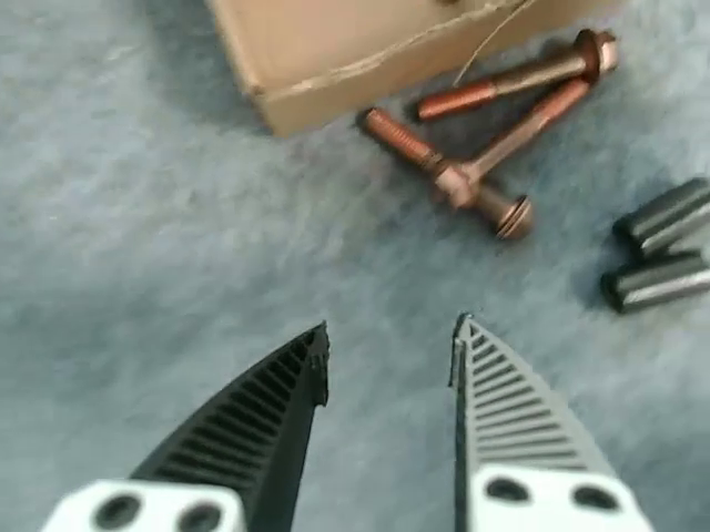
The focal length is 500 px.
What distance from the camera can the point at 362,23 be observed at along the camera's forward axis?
20.3 cm

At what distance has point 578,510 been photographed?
7.0 centimetres

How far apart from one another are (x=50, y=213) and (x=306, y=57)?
0.405 ft

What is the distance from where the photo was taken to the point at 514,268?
200mm

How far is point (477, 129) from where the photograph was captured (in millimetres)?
202

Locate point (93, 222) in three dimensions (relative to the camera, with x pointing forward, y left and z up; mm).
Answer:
(207, 108, 18)

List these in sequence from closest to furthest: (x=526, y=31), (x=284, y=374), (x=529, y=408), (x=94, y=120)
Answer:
(x=529, y=408) < (x=284, y=374) < (x=526, y=31) < (x=94, y=120)

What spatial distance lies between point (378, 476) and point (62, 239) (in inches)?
6.32

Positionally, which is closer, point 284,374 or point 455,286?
point 284,374

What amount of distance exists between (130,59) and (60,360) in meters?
0.128

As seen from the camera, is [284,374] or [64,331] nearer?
[284,374]

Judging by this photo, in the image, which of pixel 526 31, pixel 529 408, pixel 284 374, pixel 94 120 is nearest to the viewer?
pixel 529 408

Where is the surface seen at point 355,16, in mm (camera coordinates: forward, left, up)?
(204, 0, 101)

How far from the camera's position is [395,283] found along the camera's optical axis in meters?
0.202

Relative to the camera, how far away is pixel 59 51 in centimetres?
21.0

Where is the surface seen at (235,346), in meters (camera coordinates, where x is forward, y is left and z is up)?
(0.202, 0.049, -0.033)

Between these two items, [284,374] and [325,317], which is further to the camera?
[325,317]

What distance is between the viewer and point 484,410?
0.305 ft

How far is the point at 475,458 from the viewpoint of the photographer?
0.275 feet

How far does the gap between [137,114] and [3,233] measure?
7.4 cm

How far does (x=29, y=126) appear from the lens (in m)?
0.209

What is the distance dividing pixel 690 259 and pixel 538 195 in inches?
2.41

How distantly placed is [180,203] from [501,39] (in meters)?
0.140
